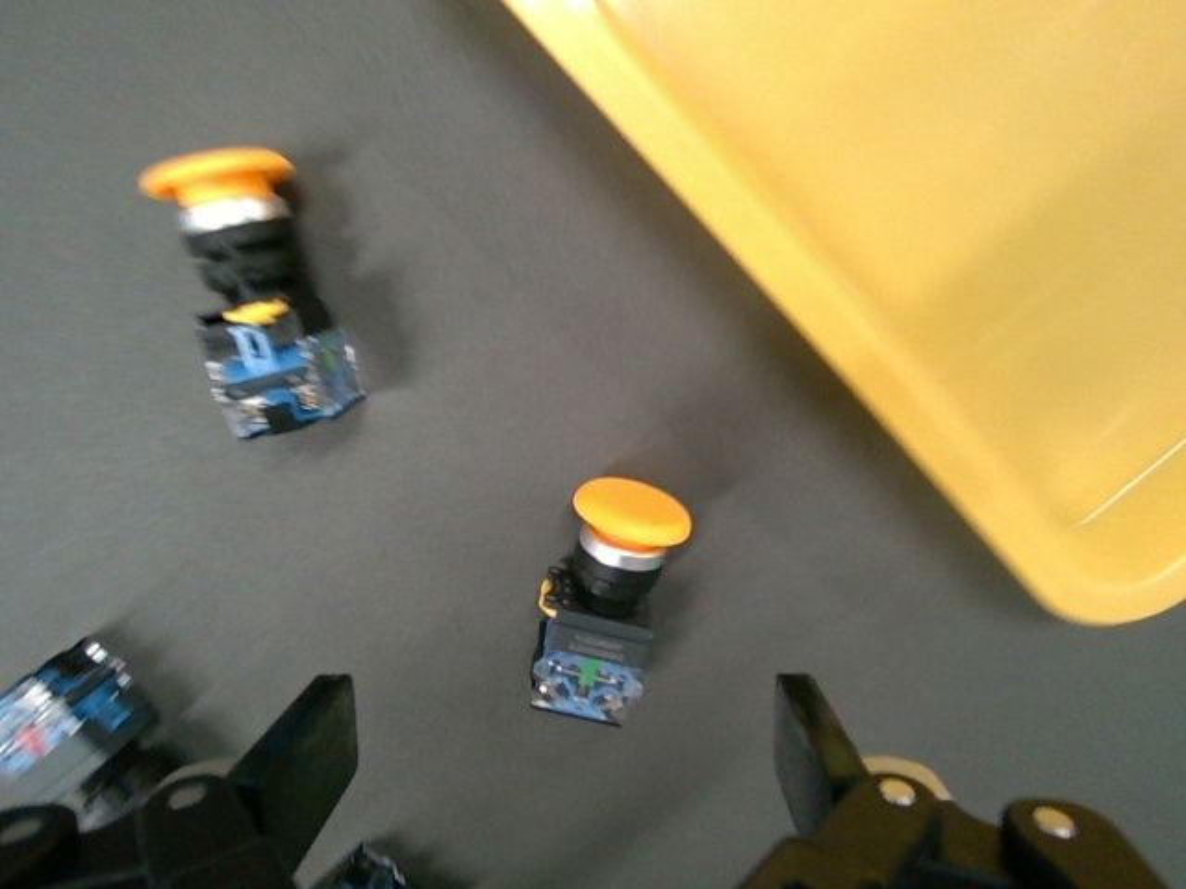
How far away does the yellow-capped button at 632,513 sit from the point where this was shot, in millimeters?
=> 226 millimeters.
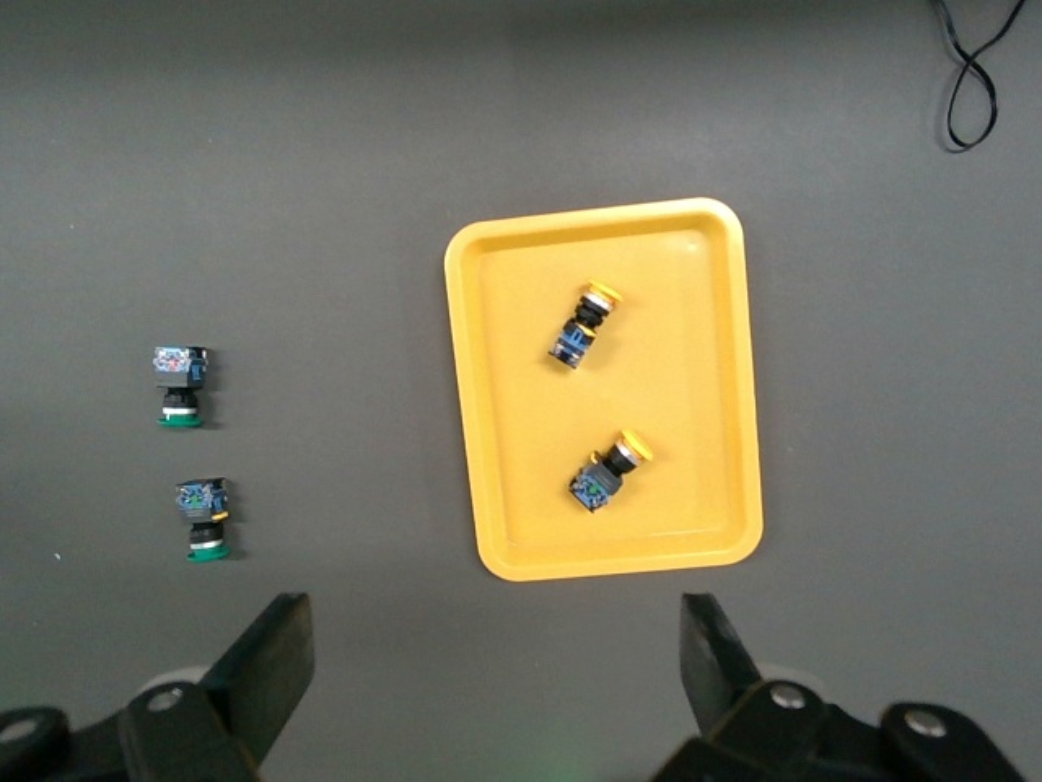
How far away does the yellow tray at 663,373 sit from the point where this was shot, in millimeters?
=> 591 millimeters.
